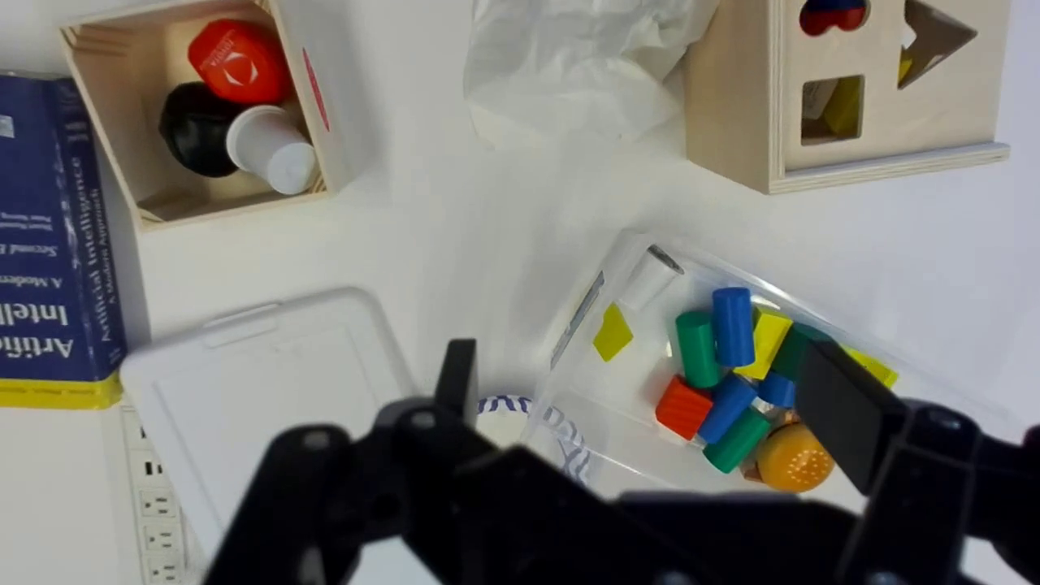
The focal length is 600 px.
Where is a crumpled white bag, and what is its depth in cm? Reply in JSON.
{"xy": [586, 72], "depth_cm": 38.8}
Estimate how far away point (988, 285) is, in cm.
51.8
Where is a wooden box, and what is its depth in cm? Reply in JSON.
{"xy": [118, 117], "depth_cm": 38.8}
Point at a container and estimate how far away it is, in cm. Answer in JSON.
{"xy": [606, 419], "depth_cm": 54.1}
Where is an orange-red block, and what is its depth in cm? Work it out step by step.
Position in the image: (683, 407)
Edges: (662, 395), (704, 420)
Span in pixels = √((704 - 662)² + (420 - 395)²) = 49 px
Real span ≈ 4.1 cm
Distance = focal length · real span / span in pixels = 600 · 4.1 / 49 = 50.2 cm
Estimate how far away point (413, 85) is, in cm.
43.6
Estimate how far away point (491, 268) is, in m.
0.487
